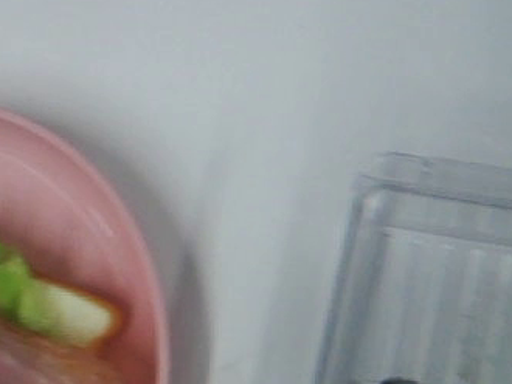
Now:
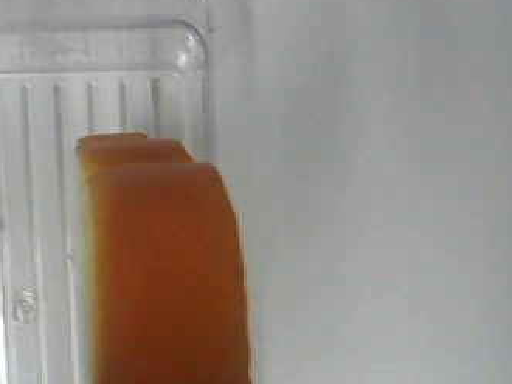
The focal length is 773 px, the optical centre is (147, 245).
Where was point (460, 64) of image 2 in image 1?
out of view
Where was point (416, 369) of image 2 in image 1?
out of view
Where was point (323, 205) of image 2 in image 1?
out of view
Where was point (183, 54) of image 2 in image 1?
out of view
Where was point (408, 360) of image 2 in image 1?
out of view
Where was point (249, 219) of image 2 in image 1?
out of view
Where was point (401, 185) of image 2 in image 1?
out of view
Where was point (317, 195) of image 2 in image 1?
out of view
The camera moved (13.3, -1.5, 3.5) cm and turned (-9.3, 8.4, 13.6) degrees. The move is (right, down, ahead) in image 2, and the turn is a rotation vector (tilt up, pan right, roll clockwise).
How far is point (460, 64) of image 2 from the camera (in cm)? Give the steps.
In image 1: out of view, so can't triangulate
Depth: about 25.7 cm
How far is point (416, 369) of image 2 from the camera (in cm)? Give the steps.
In image 1: out of view, so can't triangulate
Depth: about 26.7 cm
